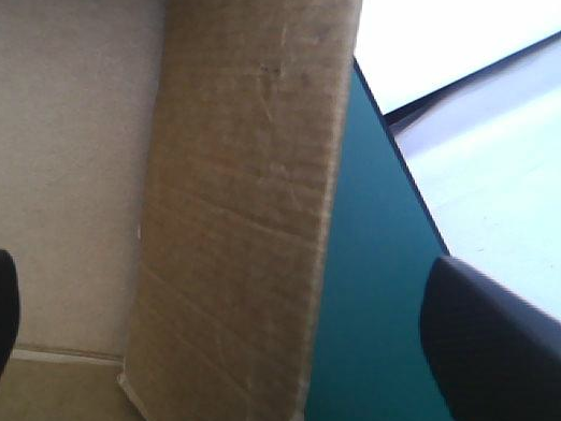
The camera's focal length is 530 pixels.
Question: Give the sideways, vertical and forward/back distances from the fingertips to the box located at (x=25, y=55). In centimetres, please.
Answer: Move 8.4 centimeters left, 3.1 centimeters up and 12.7 centimeters forward.

